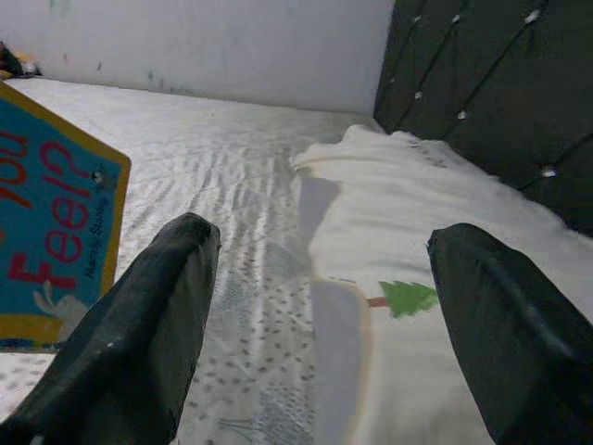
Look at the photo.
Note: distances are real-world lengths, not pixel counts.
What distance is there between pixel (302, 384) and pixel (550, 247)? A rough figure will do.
Estimated: 27cm.
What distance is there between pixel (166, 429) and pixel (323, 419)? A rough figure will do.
Estimated: 25cm.
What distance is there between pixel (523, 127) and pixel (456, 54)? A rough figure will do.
Estimated: 31cm.
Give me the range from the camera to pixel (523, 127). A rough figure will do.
That's 57cm.
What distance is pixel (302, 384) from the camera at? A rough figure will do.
It's about 38cm away.
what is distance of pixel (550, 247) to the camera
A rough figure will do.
Looks like 35cm.
